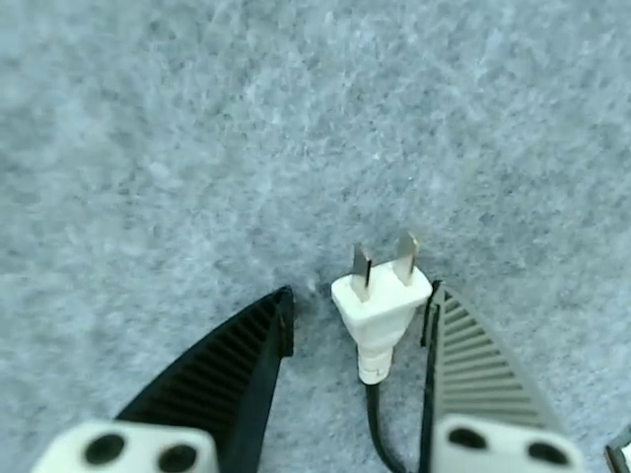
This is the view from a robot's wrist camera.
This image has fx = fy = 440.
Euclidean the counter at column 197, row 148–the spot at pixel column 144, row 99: 0.013 m
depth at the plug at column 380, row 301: 0.112 m
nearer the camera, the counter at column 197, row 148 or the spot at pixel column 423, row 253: the counter at column 197, row 148
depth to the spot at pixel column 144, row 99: 0.084 m
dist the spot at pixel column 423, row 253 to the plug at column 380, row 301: 0.019 m
